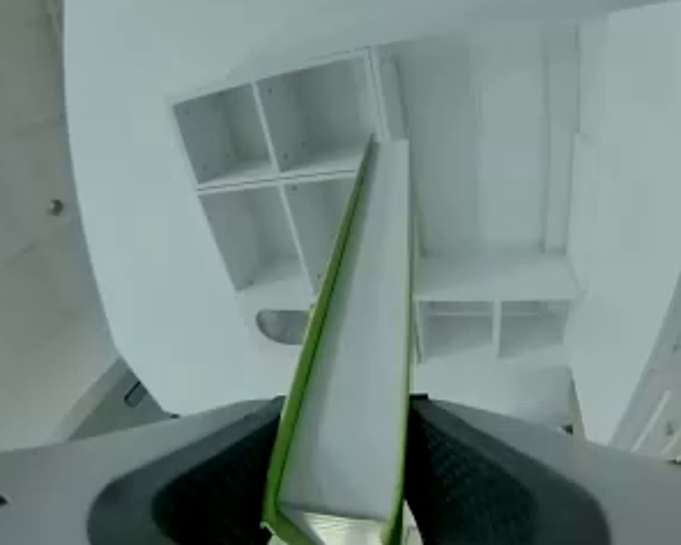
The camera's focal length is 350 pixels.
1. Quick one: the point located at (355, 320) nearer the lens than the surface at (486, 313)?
Yes.
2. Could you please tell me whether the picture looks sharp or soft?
It looks rather soft and slightly blurry, with little fine detail.
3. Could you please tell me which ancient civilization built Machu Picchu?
The Inca civilization
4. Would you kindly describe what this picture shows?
A gripper with dark pads holds a long white object with green edges in front of a white shelving unit with several empty compartments.
